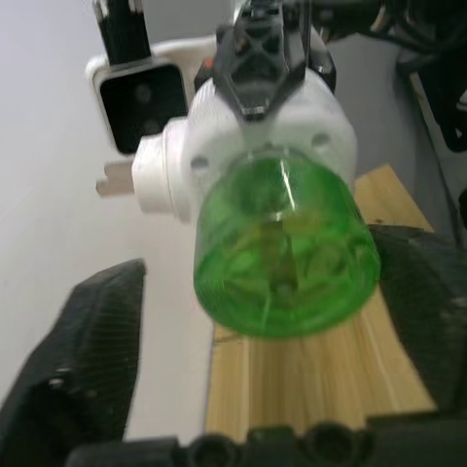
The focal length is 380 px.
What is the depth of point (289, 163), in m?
0.103
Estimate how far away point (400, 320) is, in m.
0.089
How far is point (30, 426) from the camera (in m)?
0.064
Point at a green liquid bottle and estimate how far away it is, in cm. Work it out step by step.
Pixel: (287, 265)
Opposite edges: (236, 165), (315, 332)
Apparent size = sqrt((315 - 236)**2 + (332 - 165)**2) = 185 px
True size ~ 5.0 cm
Depth = focal length * true size / apparent size = 380 * 5.0 / 185 = 10.3 cm
